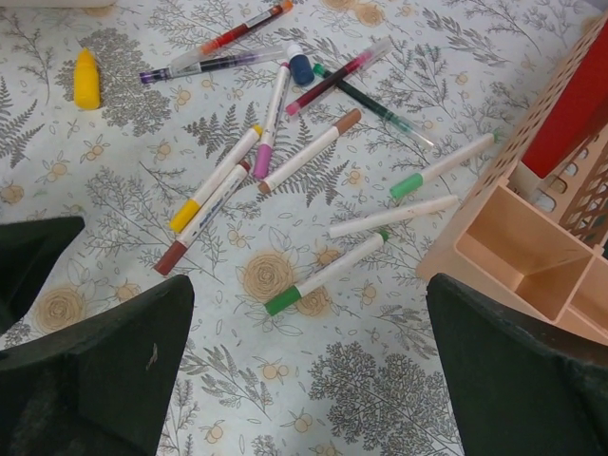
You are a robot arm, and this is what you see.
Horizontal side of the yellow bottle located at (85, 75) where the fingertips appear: right
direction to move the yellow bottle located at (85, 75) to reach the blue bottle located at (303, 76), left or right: right
